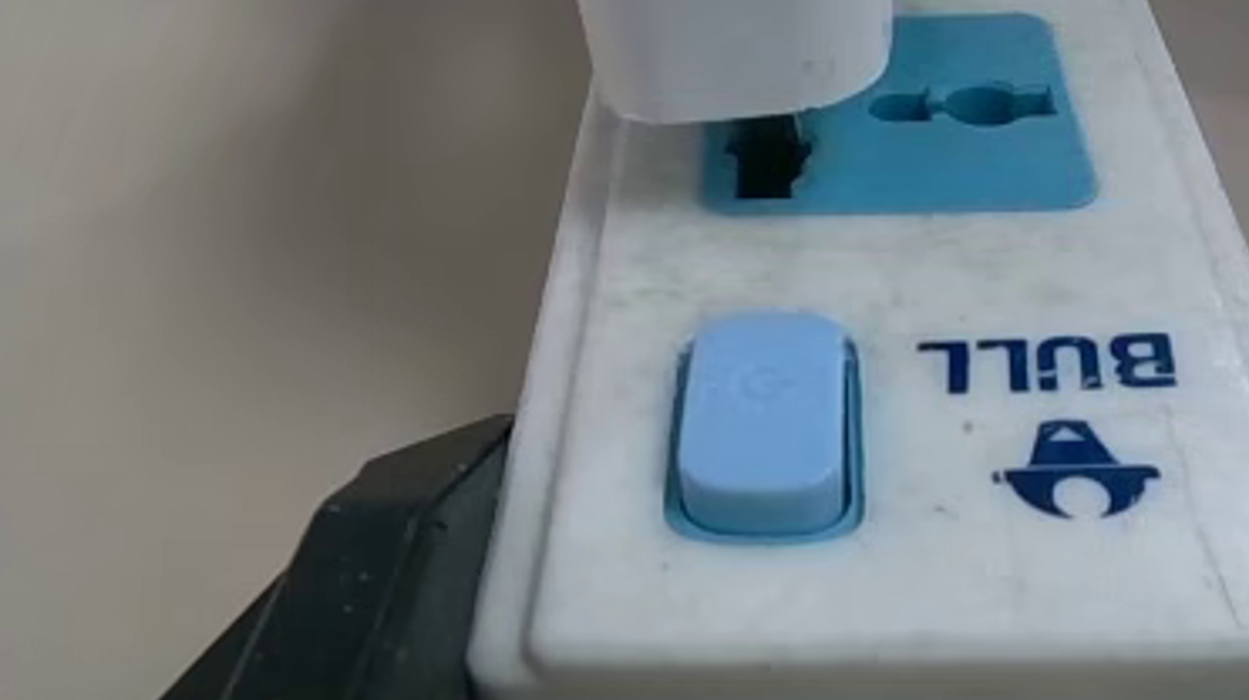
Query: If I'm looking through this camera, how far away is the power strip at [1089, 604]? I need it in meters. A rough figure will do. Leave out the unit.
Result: 0.08
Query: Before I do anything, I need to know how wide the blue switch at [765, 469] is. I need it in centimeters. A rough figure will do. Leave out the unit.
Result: 1
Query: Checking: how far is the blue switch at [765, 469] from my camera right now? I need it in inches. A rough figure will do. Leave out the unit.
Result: 3
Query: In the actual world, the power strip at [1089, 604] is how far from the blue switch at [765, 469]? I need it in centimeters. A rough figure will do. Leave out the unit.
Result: 2
